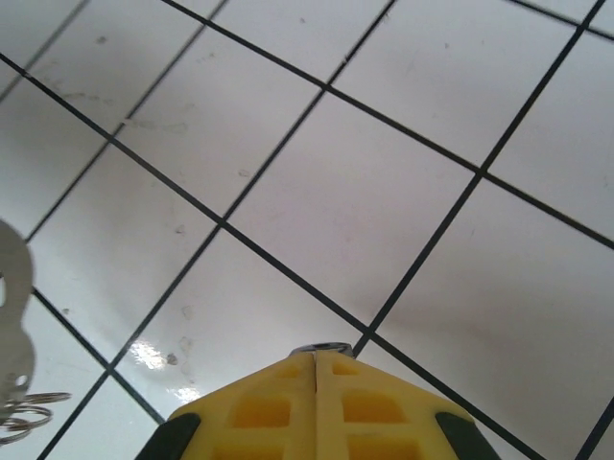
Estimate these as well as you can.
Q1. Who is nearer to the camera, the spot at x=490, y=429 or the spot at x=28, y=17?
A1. the spot at x=490, y=429

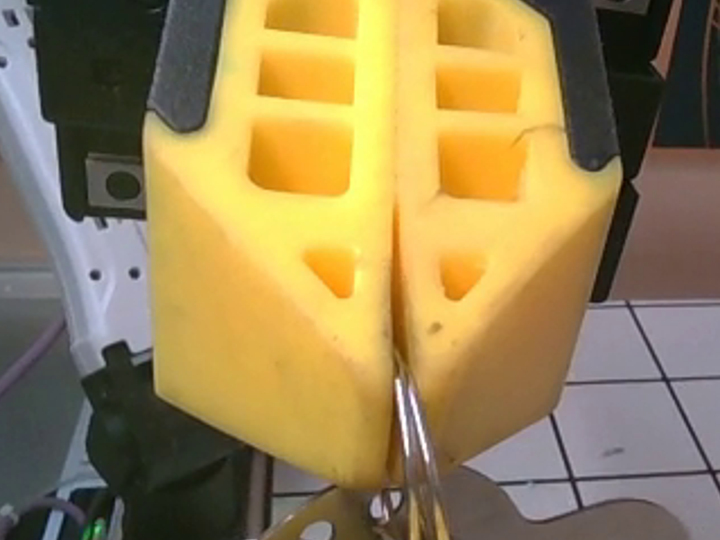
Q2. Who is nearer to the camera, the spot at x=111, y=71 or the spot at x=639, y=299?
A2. the spot at x=111, y=71

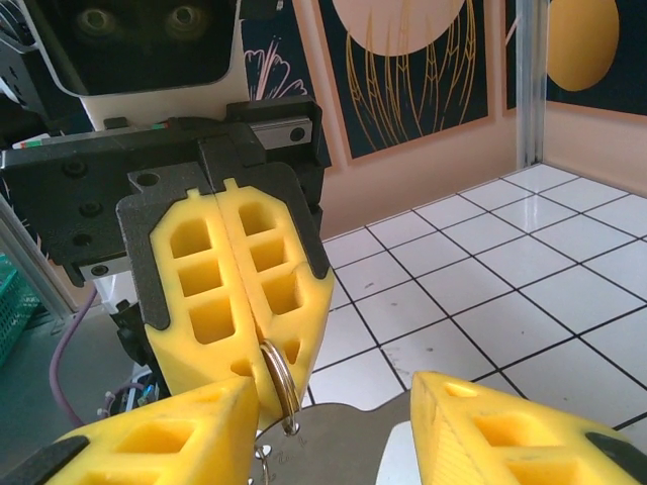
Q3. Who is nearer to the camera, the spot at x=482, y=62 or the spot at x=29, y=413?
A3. the spot at x=29, y=413

